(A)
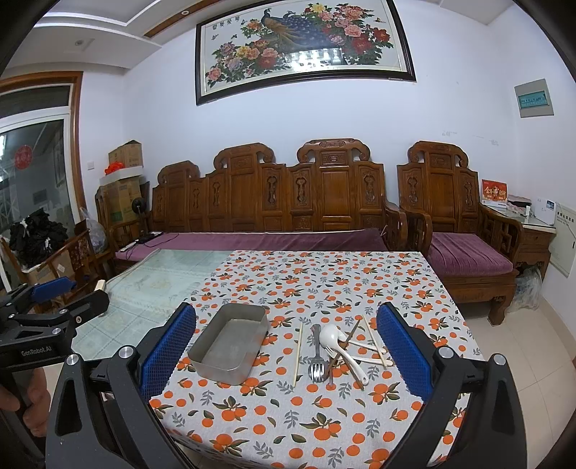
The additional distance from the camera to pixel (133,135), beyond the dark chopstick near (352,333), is 137.9 centimetres.
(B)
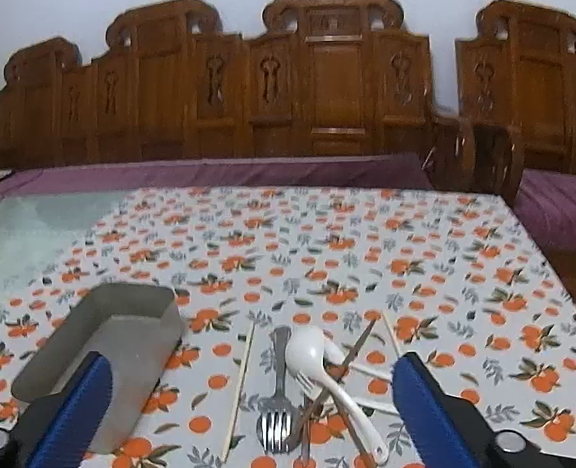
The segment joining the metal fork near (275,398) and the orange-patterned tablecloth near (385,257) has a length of 30.7 centimetres.
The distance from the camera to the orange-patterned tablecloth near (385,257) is 60.0 centimetres.
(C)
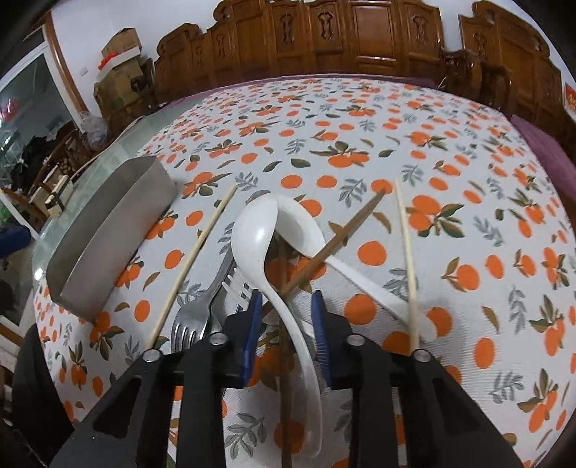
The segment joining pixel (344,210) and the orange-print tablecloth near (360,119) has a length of 18.9 centimetres.
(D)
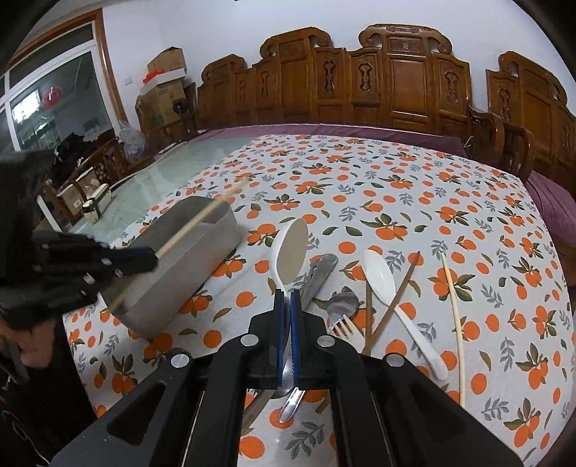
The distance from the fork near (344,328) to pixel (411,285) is 8.8 centimetres.
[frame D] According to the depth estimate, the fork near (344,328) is 18.8 centimetres from the camera.
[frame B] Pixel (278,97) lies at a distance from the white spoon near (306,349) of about 122.8 centimetres.
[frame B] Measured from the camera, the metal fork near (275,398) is 36.9 centimetres away.
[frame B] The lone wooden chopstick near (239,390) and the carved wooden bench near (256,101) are 126.5 centimetres apart.
